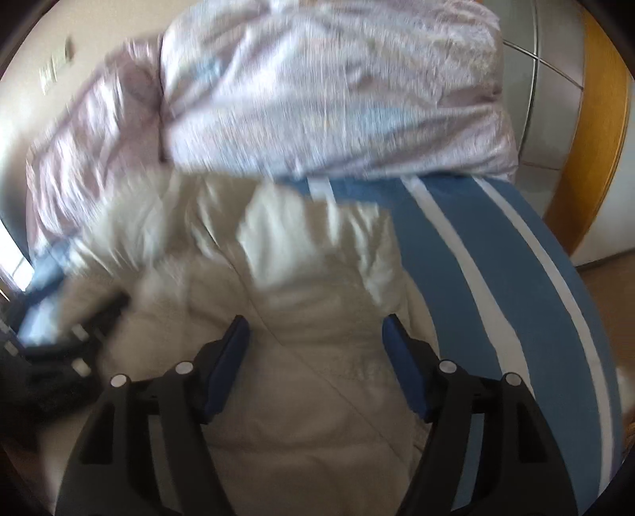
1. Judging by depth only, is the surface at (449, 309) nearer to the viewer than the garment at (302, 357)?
No
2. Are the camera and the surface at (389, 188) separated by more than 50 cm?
No
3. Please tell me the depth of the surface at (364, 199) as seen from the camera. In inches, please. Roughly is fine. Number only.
11
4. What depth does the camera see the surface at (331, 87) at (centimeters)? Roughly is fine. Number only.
24
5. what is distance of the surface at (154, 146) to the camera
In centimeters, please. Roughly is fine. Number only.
30
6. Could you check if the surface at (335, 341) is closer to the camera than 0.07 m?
No
